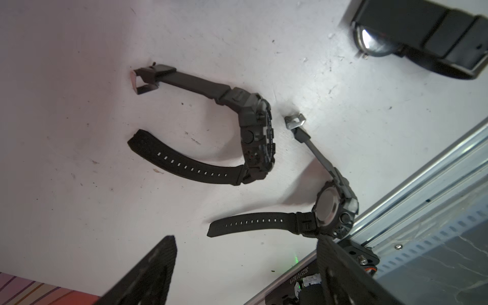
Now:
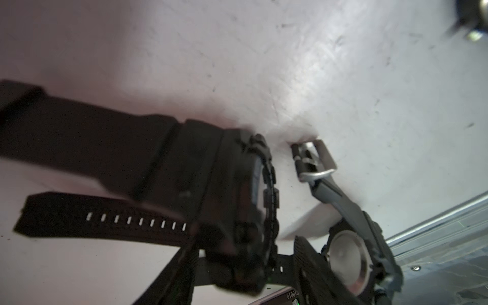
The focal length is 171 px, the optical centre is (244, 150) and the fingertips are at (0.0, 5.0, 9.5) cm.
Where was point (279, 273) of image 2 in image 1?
[280, 222]
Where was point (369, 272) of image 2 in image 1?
[337, 206]
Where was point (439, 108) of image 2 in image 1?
[366, 96]
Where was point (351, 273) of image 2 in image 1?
[326, 215]
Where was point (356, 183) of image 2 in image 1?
[330, 149]
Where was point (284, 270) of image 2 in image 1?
[284, 221]
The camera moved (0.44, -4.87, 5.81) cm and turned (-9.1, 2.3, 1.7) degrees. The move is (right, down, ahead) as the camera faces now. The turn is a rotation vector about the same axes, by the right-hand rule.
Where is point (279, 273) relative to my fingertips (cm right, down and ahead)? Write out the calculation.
Same point in image 1: (280, 222)
Lens distortion: small
With the camera's turn undone = (280, 222) rotated by (9.1, -2.3, -1.7) degrees = (273, 190)
Disparity in y = 190 - 273 = -83 px
Pixels from centre = 190 - 150 = 40 px
Depth = (focal length * move down - pixels from centre * move ahead) / disparity = (171 * (-4.87) - 40 * 5.81) / (-83) = (-832.77 - 232.4) / (-83) = -1065.17 / (-83) = 12.8 cm
Right of the camera ≈ 2.6 cm
Down from the camera ≈ 8.6 cm
Offset = (right, down, depth) - fingertips = (2.6, 8.6, 12.8) - (0.0, 5.0, 9.5) = (2.6, 3.6, 3.3) cm
Is that point where the fingertips would close? no
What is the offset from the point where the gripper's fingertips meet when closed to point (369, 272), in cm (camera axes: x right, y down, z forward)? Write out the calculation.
Same point in image 1: (337, 206)
Lens distortion: small
With the camera's turn undone = (337, 206) rotated by (9.1, -2.3, -1.7) degrees = (326, 174)
Disparity in y = 174 - 272 = -98 px
Pixels from centre = 174 - 150 = 24 px
Depth = (focal length * move down - pixels from centre * move ahead) / disparity = (171 * (-4.87) - 24 * 5.81) / (-98) = (-832.77 - 139.44) / (-98) = -972.21 / (-98) = 9.9 cm
Right of the camera ≈ 7.2 cm
Down from the camera ≈ 6.6 cm
Offset = (right, down, depth) - fingertips = (7.2, 6.6, 9.9) - (0.0, 5.0, 9.5) = (7.2, 1.6, 0.4) cm
Is that point where the fingertips would close? no
